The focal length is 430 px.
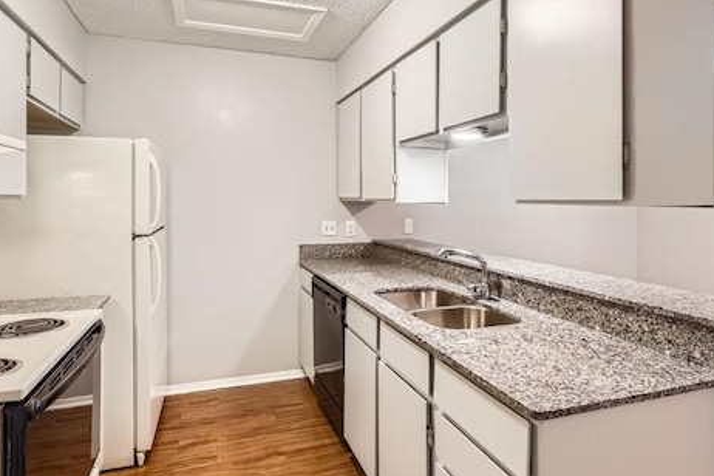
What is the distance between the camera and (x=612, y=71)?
3.94 ft

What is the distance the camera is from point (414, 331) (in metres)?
1.62

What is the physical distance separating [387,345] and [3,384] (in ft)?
4.23

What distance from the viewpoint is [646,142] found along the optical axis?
1.19m

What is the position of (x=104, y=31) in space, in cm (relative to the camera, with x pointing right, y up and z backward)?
(-172, 141, -275)

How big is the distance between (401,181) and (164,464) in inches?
79.2

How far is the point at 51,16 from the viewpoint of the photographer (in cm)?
212

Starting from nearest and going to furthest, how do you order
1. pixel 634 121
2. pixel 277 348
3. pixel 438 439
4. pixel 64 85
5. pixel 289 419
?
pixel 634 121
pixel 438 439
pixel 64 85
pixel 289 419
pixel 277 348

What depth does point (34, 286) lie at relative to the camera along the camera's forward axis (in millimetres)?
2095

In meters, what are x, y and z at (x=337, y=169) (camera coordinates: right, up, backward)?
(-0.16, 0.57, -3.45)

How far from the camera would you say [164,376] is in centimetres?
286

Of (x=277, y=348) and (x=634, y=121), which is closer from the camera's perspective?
(x=634, y=121)

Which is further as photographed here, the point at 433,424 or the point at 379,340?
the point at 379,340

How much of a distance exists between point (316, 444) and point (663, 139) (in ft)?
7.45

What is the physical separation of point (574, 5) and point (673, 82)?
360 millimetres

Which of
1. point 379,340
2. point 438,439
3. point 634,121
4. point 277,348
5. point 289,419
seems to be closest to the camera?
point 634,121

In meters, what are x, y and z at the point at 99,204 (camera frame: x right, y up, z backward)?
(-1.33, 0.18, -2.15)

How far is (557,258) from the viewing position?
4.57 m

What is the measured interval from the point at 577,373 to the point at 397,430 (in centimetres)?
79

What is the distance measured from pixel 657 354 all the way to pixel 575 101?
2.74 feet

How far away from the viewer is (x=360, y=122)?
9.65 feet

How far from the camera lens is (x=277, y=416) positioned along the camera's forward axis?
2.86m

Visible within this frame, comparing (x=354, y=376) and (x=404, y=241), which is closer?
(x=354, y=376)
